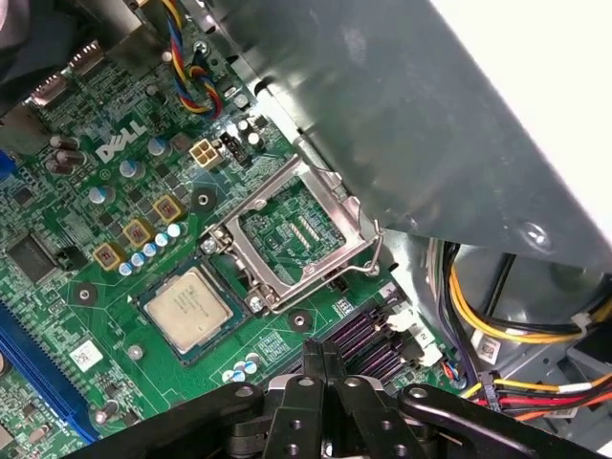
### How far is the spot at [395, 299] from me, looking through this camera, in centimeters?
17.8

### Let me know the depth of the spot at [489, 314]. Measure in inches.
7.6

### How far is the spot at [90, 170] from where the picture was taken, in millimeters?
182

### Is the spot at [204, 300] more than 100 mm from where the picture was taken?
Yep

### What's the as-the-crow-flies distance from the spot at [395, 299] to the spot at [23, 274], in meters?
0.182

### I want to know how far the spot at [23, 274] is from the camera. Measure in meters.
0.185

